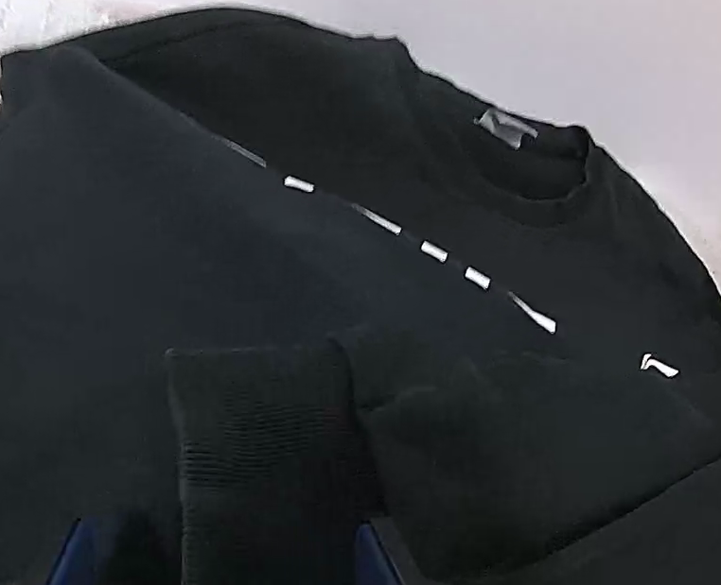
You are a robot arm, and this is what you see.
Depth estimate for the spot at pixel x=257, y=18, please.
275 mm

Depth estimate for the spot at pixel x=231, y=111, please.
262 mm

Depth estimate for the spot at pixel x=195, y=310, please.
187 mm

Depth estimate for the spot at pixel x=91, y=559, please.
100 mm

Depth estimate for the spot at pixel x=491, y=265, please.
295 mm

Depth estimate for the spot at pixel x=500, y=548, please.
162 mm

